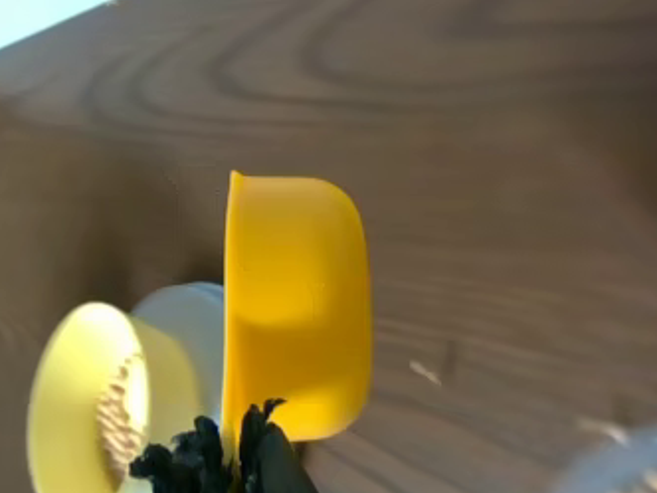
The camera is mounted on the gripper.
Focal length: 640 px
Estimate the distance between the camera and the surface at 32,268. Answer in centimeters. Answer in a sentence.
Measured from the camera, the surface at 32,268 is 58 cm away.
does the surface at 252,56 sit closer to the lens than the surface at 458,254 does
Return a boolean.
false
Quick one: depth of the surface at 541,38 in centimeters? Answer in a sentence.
From the viewpoint of this photo, the surface at 541,38 is 31 cm away.
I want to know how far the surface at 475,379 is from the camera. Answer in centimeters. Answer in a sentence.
From the viewpoint of this photo, the surface at 475,379 is 29 cm away.
